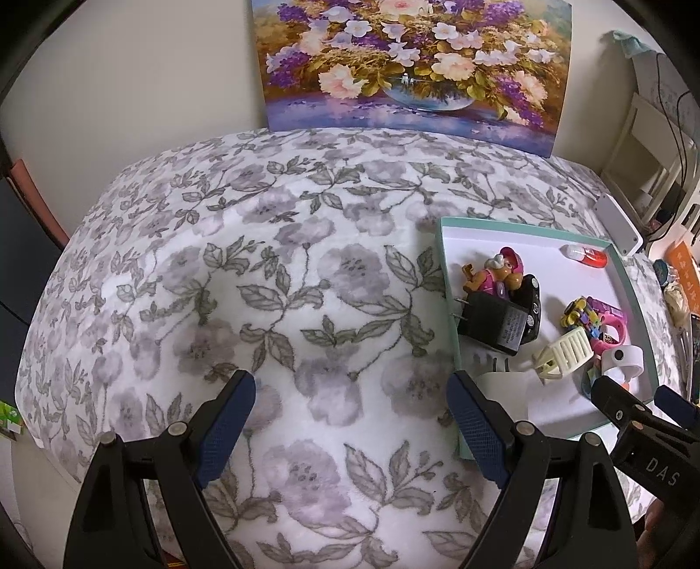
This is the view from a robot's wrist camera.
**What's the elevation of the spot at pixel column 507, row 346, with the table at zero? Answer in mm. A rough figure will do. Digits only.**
33

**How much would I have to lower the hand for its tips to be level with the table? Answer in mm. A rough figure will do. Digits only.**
87

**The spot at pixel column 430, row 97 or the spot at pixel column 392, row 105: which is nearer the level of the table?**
spot at pixel column 392, row 105

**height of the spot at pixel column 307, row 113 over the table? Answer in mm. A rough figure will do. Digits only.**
32

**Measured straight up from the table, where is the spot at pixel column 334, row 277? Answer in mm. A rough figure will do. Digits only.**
0

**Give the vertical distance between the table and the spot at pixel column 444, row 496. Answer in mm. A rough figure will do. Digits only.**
0

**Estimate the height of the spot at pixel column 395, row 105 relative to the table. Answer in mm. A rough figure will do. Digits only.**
48

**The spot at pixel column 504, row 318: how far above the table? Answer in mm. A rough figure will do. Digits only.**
41

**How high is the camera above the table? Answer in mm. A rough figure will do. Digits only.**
218

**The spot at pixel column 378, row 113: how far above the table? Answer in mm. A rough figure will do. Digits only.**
30

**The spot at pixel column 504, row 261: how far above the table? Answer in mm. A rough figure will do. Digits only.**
35

